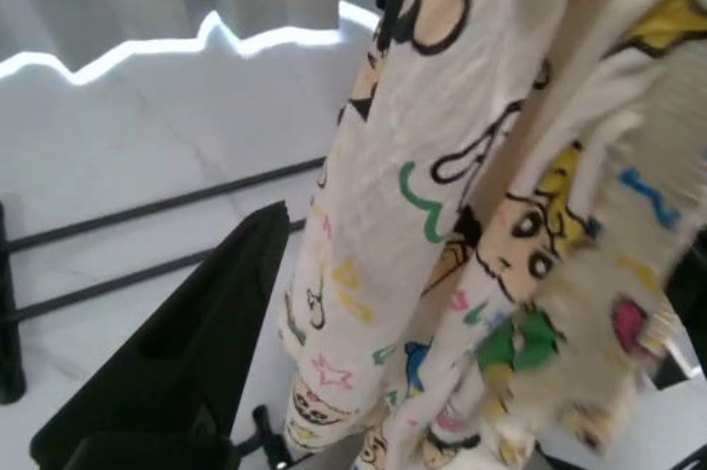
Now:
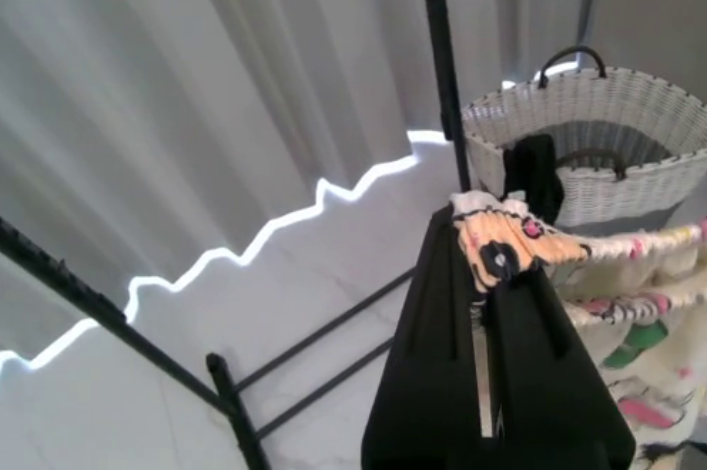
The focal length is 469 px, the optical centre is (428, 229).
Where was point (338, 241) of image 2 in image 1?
[213, 104]
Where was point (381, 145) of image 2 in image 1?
[301, 7]
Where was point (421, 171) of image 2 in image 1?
[341, 53]
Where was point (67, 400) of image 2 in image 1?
out of view
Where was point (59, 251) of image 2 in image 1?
out of view
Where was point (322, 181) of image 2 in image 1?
[213, 14]
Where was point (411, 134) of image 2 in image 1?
[343, 7]
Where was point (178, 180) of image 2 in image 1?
out of view
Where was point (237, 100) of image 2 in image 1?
out of view
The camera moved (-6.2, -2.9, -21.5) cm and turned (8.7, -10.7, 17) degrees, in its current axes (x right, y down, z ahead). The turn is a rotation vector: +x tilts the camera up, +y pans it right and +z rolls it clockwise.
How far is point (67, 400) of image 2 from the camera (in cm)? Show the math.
Same point in image 1: out of view, so can't triangulate
Estimated depth ≈ 116.2 cm
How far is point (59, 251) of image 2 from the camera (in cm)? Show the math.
Same point in image 1: out of view, so can't triangulate
Estimated depth ≈ 109.9 cm
